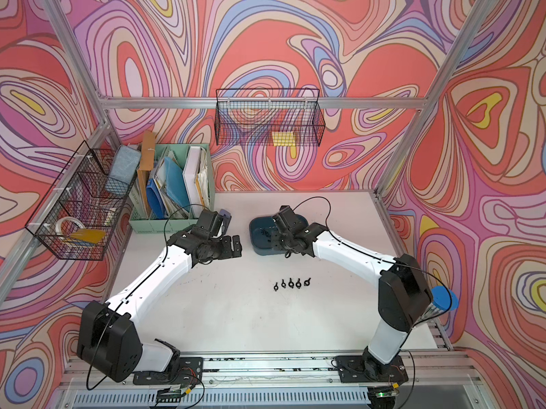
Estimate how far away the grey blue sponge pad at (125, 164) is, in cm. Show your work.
Edge pixels: (117, 180), (133, 147)
Actual span ≈ 11.9 cm
Span in the image = √((133 - 117)² + (180 - 147)²) = 37 px
Focal length ≈ 250 px
Distance = focal length · actual span / span in the image = 250 · 11.9 / 37 = 80.4 cm
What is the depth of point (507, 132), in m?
0.645
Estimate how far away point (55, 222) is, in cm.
67.6
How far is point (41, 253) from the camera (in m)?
0.679
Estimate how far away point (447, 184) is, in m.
0.839
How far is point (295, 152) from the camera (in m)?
1.108
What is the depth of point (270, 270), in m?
0.971
